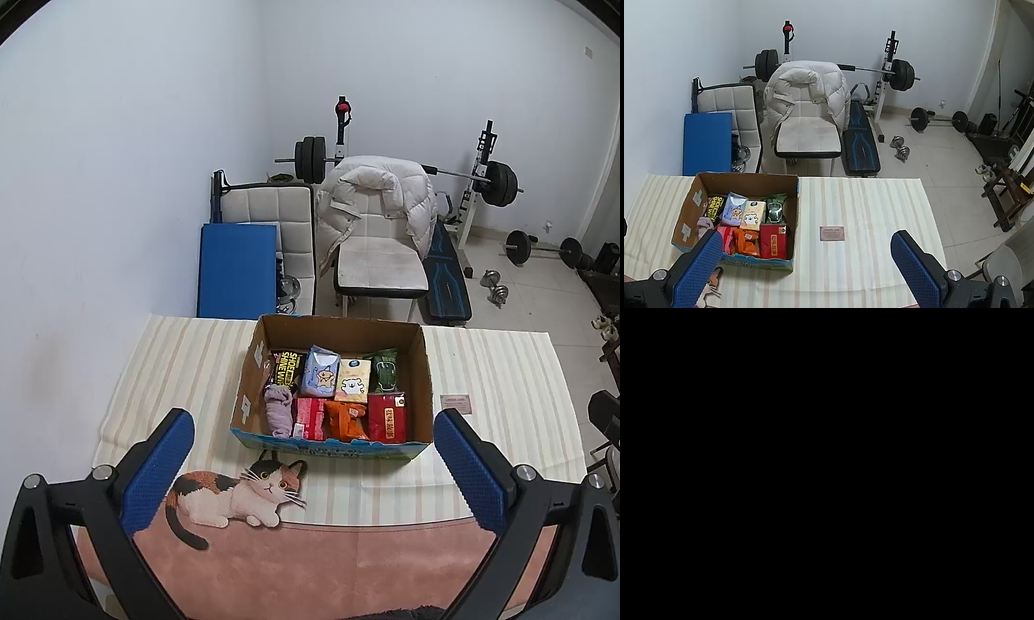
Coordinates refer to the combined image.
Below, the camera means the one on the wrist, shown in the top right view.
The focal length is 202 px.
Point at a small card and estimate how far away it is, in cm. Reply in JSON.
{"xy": [832, 233], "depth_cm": 56.9}
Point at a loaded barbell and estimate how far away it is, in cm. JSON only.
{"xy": [901, 75], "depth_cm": 151.5}
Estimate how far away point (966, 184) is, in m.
1.577
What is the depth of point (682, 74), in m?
0.857
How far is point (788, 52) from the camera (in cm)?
156.0
